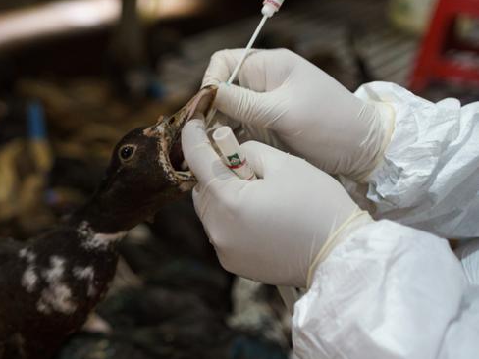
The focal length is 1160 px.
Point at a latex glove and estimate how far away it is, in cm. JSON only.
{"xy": [303, 110], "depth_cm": 81.6}
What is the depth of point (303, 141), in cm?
82.9
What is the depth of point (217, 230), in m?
0.784
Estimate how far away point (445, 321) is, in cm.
70.8
